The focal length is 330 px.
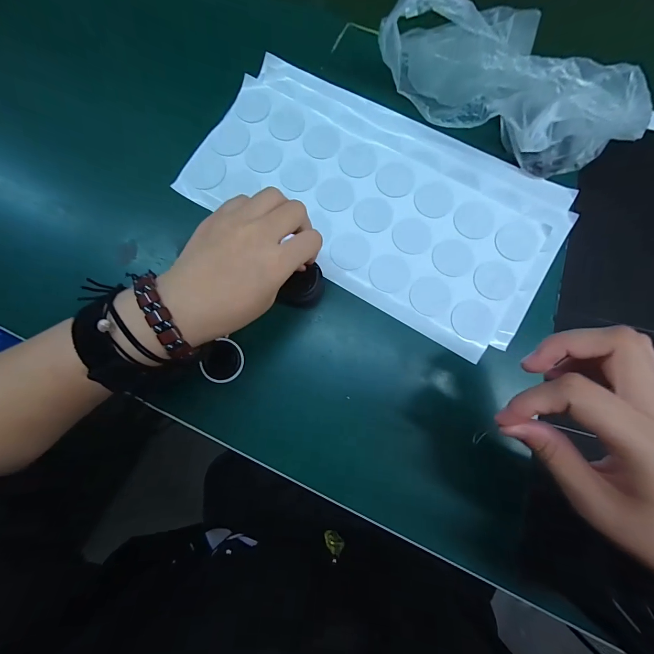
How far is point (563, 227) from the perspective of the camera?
291 mm

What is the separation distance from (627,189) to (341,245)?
1.077 ft

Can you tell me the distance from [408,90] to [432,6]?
73 mm

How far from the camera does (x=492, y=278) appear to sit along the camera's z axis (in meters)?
0.291

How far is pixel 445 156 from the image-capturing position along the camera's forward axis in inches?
12.29

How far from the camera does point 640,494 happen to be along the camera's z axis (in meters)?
0.140

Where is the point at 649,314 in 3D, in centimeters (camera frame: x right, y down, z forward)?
(32.7, -1.3, 33.2)

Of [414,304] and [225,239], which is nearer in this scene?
[225,239]

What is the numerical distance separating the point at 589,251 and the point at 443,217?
8.87 inches

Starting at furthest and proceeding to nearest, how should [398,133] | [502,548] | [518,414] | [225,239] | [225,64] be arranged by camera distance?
[225,64] > [398,133] > [502,548] > [225,239] > [518,414]

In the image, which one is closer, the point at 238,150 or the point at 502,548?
the point at 502,548

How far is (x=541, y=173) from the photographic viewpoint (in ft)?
0.982

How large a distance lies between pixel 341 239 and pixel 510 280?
0.155 m

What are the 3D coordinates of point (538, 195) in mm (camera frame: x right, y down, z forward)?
(194, -121, 299)

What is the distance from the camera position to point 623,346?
0.503 feet

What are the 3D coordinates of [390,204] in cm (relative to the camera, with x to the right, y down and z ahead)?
(5.9, -11.5, 30.7)

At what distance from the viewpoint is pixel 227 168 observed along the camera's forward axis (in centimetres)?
31.8

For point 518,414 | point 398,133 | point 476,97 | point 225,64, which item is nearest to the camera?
point 518,414

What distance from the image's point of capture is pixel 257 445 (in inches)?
12.51

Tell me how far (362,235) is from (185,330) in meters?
0.179

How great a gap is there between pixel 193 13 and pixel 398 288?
0.696 meters

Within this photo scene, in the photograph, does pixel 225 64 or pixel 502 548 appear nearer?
pixel 502 548

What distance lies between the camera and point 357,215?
306mm
